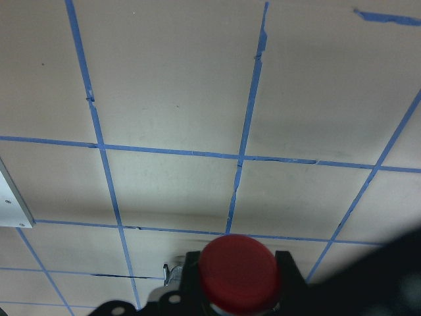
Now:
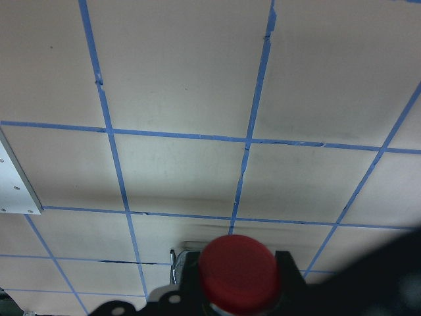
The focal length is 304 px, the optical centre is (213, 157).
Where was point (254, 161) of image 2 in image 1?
[247, 178]
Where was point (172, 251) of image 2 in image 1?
[166, 265]
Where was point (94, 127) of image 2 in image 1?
[85, 142]
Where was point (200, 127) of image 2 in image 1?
[192, 143]
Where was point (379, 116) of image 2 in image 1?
[372, 134]
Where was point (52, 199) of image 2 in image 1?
[44, 212]
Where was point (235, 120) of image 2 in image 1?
[228, 137]
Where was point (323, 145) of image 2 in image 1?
[317, 162]
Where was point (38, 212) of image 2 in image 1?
[30, 226]
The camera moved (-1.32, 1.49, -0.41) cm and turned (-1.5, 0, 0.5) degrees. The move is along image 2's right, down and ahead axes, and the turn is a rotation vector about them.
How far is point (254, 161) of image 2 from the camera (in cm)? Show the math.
Same point in image 1: (247, 178)
Lens distortion: small
Corrected for the turn = (247, 178) rotated by (1.5, 0, -0.5) degrees = (247, 170)
Shift in y = 170 - 161 = 9 px, too small to triangulate
Depth by eye ≈ 56.4 cm
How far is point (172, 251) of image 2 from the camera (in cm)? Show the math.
Same point in image 1: (166, 265)
Lens distortion: small
Corrected for the turn = (166, 265) rotated by (1.5, 0, -0.5) degrees = (167, 257)
Shift in y = 257 - 251 = 6 px, too small to triangulate
Depth by eye ≈ 79.5 cm
